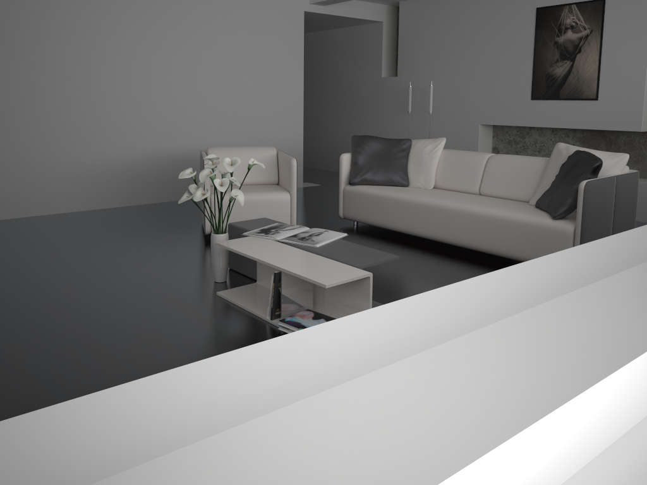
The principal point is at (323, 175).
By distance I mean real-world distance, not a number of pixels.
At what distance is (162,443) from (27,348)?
2510 mm

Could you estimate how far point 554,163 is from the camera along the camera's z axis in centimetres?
413

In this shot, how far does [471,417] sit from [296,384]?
7.9 inches

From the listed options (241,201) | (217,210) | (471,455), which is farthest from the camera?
(217,210)

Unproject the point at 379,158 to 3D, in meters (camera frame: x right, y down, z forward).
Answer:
(0.51, -0.16, 5.05)

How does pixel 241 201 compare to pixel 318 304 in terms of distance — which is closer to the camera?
pixel 318 304

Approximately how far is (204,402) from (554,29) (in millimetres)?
6298

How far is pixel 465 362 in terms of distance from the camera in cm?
43

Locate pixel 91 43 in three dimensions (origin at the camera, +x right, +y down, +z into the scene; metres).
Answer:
(-2.30, -1.31, 5.52)

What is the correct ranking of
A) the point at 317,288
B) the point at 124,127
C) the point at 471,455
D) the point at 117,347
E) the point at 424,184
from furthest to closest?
the point at 124,127 > the point at 424,184 > the point at 317,288 > the point at 117,347 > the point at 471,455

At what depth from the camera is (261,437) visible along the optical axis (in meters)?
0.33

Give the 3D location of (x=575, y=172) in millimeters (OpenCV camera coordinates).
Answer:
(1667, -24, 3683)

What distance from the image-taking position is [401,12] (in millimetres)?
7646

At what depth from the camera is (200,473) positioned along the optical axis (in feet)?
0.97

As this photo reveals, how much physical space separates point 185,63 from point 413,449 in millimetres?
6204

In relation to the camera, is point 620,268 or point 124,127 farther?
point 124,127

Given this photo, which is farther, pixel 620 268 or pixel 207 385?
pixel 620 268

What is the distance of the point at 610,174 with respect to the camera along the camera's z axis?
3.82 metres

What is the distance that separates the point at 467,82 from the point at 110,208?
4.40m

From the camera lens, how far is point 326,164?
362 inches

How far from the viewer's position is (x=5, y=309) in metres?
2.99

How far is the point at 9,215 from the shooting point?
524 centimetres

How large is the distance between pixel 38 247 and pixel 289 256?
240 centimetres
